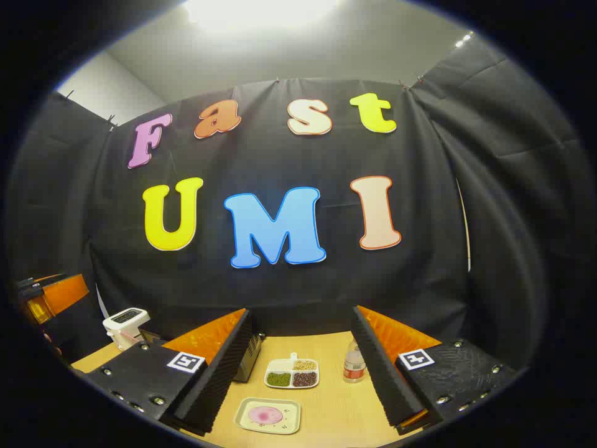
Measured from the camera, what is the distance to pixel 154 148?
2.300ft

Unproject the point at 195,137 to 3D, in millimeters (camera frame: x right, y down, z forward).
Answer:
(-449, -435, 712)

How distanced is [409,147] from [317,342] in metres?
0.948

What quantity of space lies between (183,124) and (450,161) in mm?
1225

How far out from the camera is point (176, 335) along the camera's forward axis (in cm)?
63.5

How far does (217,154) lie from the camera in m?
0.695

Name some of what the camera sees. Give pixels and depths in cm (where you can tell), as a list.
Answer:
- white toaster [125,323]
- pale rectangular plate [267,415]
- small bottle [354,365]: 34.6 cm

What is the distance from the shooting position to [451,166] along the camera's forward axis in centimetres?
63.0

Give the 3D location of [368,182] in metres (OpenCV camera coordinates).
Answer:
(0.253, -0.174, 0.677)

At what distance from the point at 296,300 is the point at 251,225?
33.5cm

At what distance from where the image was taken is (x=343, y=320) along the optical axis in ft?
2.157

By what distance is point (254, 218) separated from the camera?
667 mm

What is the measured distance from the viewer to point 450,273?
598mm

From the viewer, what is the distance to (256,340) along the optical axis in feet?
1.828

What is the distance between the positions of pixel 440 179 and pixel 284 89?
2.722 ft
